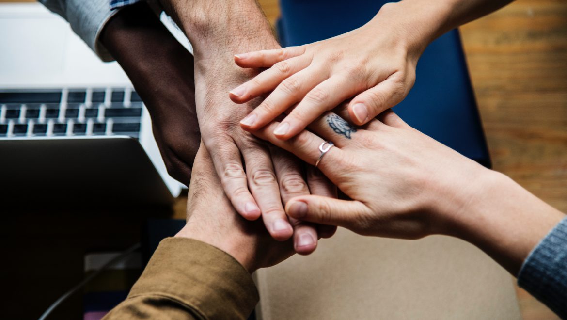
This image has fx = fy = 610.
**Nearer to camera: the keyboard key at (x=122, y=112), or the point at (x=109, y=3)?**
the point at (x=109, y=3)

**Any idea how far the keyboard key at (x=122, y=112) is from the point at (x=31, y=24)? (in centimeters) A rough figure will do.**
around 11 cm

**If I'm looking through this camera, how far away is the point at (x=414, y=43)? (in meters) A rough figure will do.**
around 0.38 m

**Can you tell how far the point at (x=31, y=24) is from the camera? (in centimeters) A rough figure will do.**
around 50 cm

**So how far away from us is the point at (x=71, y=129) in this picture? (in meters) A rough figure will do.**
around 0.47 m

